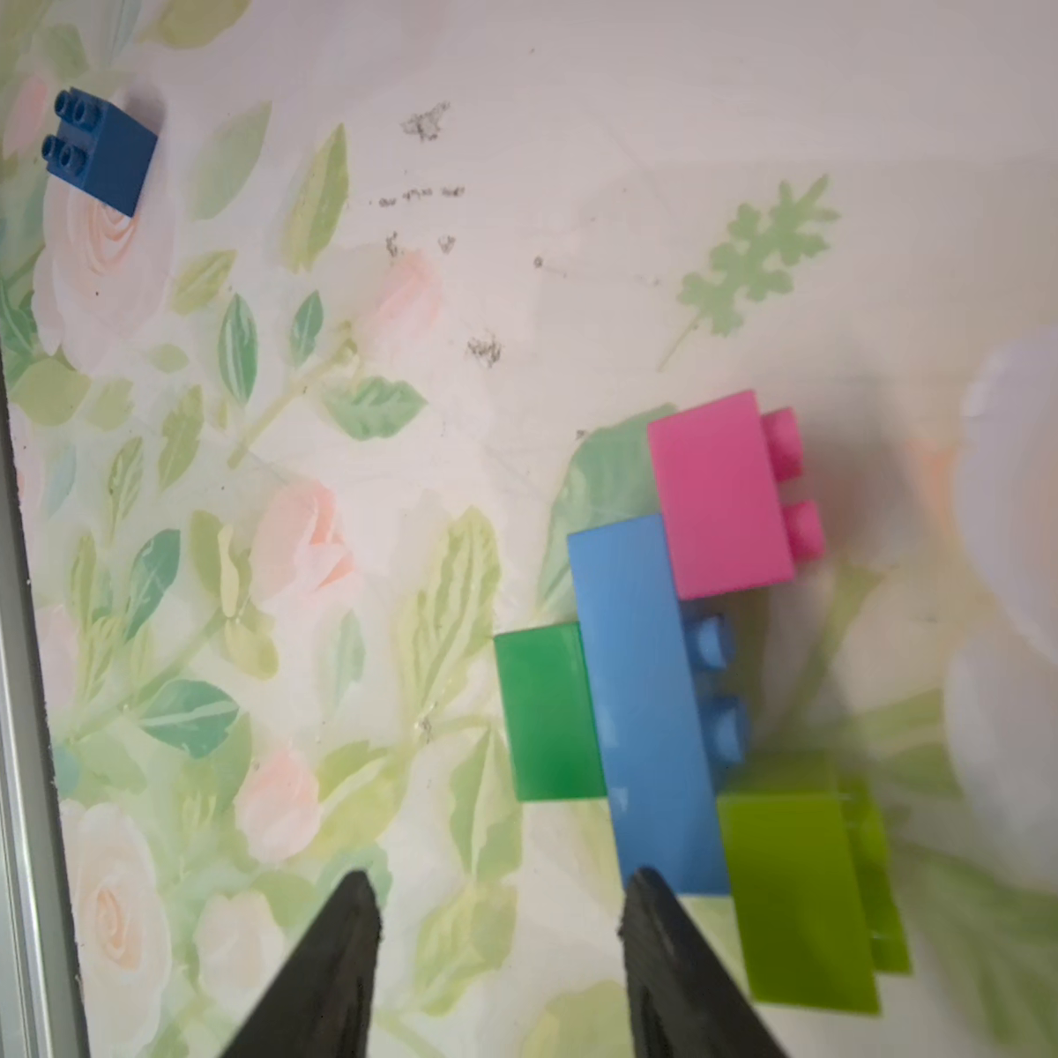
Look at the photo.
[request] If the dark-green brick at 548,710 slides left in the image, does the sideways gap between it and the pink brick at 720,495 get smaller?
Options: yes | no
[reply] no
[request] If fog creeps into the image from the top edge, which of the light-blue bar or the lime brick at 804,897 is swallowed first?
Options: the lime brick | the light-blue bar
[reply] the light-blue bar
